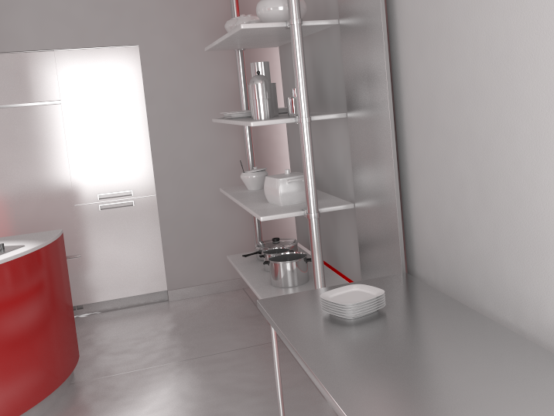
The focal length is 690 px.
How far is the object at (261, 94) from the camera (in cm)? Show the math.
Endpoints: (256, 62), (265, 119)
True size ≈ 34.4 cm
Size in the image = sqrt((265 - 256)^2 + (119 - 62)^2) = 58 px
Distance from the camera = focal length * true size / size in the image = 690 * 34.4 / 58 = 409.2 cm
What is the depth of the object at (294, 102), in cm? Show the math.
Endpoints: (293, 88), (293, 116)
True size ≈ 15.9 cm
Size in the image = 116 - 88 = 28 px
Distance from the camera = focal length * true size / size in the image = 690 * 15.9 / 28 = 391.8 cm
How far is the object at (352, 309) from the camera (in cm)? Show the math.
Endpoints: (322, 308), (385, 305)
True size ≈ 25.3 cm
Size in the image = sqrt((385 - 322)^2 + (308 - 305)^2) = 63 px
Distance from the camera = focal length * true size / size in the image = 690 * 25.3 / 63 = 277.1 cm
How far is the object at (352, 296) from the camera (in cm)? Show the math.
Endpoints: (320, 295), (385, 295)
True size ≈ 25.9 cm
Size in the image = 385 - 320 = 65 px
Distance from the camera = focal length * true size / size in the image = 690 * 25.9 / 65 = 274.9 cm
